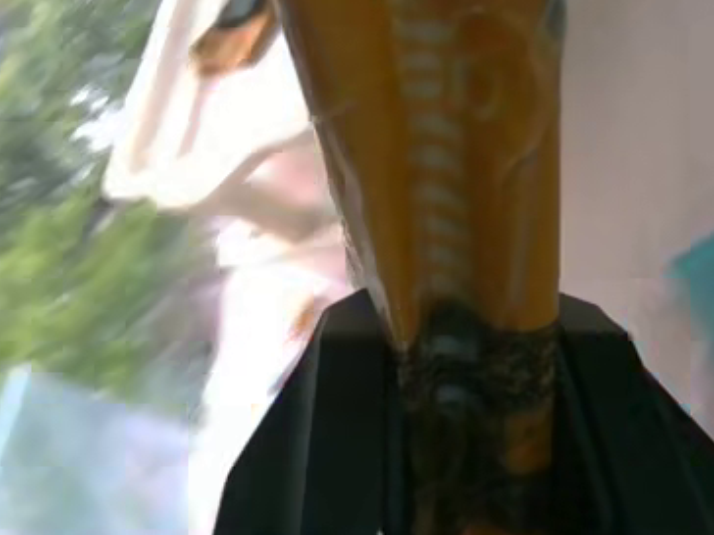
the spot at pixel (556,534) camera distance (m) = 0.07
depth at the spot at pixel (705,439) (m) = 0.06
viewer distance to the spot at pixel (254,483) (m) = 0.06
